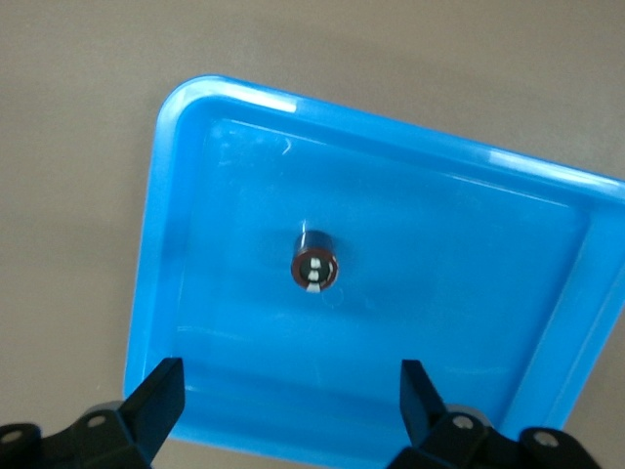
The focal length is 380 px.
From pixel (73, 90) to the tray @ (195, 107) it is 9.1 cm.
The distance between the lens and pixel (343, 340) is 30.1 cm.
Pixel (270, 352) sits 30.3 cm from the camera.
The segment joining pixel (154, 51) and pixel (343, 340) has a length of 24.5 cm.
